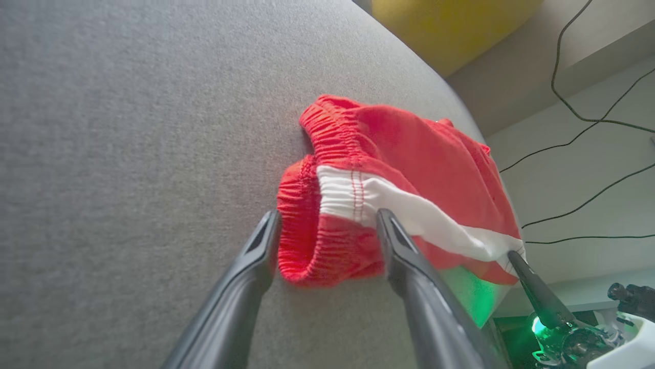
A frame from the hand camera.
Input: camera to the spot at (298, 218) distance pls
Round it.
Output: 12 centimetres
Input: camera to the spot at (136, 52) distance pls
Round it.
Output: 11 centimetres
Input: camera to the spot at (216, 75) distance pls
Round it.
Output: 13 centimetres
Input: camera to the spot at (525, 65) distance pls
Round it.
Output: 66 centimetres
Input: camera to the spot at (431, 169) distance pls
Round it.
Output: 17 centimetres
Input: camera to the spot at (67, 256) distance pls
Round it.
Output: 7 centimetres
